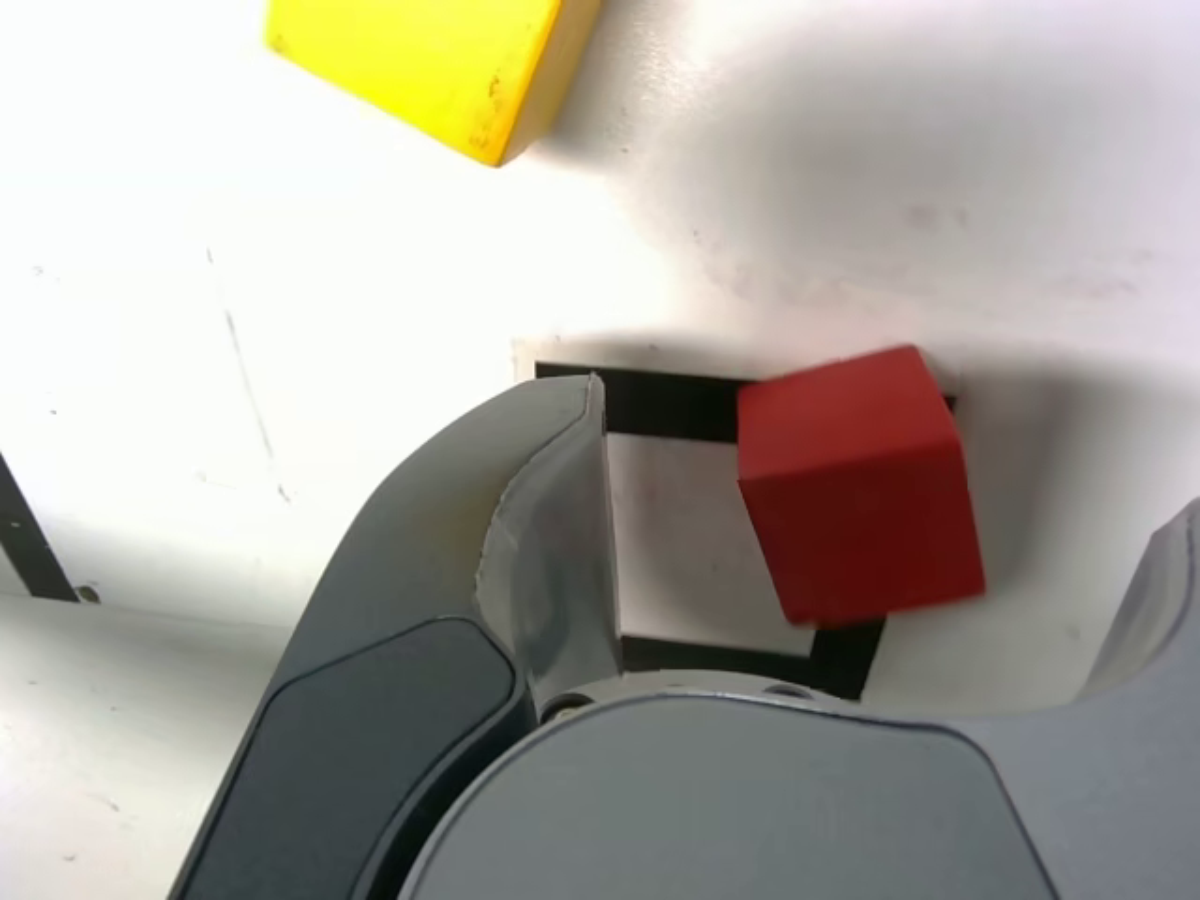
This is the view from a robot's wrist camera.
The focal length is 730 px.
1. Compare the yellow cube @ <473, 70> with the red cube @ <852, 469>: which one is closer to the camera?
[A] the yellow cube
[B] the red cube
[A] the yellow cube
